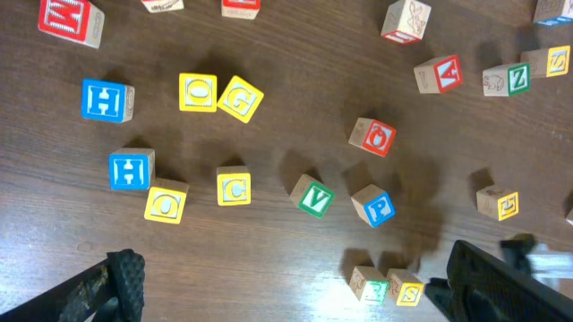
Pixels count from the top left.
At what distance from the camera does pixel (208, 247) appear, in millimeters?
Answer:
305mm
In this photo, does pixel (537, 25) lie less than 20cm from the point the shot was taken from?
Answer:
no
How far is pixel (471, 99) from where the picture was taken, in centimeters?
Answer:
34.4cm
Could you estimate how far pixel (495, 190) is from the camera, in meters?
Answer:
0.369m
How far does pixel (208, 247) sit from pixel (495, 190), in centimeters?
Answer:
36.0cm
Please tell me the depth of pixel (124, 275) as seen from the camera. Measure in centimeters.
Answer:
8.3cm
